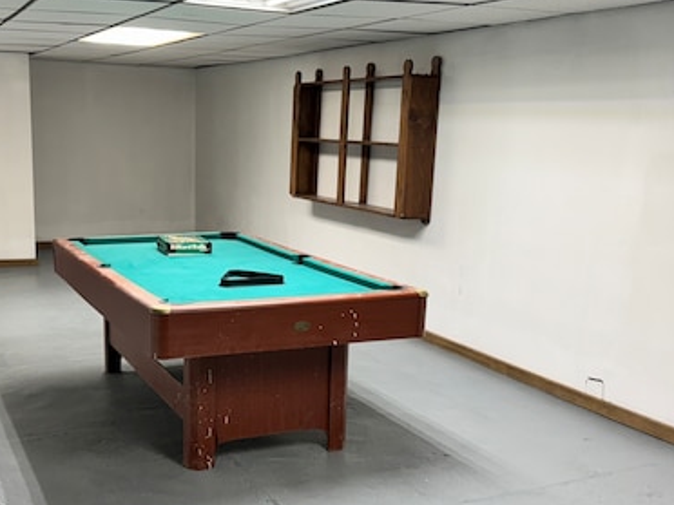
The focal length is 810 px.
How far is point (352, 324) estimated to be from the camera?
3402mm

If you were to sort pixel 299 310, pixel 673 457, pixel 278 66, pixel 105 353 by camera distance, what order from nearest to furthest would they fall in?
pixel 299 310
pixel 673 457
pixel 105 353
pixel 278 66

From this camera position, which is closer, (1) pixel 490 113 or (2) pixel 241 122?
(1) pixel 490 113

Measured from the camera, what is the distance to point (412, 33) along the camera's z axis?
564cm

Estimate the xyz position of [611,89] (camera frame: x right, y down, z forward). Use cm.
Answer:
(141, -84, 437)

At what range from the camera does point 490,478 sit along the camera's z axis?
351cm

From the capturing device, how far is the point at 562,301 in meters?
4.66

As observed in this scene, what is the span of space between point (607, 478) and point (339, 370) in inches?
49.2

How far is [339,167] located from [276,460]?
3.16 metres

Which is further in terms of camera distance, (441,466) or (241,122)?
(241,122)

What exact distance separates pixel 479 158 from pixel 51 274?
4425 millimetres

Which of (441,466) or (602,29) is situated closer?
(441,466)

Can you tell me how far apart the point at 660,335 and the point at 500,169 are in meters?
1.47

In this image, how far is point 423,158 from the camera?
18.5 feet

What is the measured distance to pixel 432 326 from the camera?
579 centimetres

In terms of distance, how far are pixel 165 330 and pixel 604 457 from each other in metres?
2.15

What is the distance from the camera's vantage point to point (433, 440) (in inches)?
155

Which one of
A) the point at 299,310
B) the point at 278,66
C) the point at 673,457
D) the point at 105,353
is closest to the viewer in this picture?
the point at 299,310

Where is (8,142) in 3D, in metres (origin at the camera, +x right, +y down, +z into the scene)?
(-3.27, -1.10, 7.90)

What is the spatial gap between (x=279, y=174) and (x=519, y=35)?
11.2 feet

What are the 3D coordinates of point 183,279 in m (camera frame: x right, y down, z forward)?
(-0.75, 0.13, 3.90)

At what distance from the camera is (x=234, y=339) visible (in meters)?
3.17

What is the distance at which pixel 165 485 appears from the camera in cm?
326
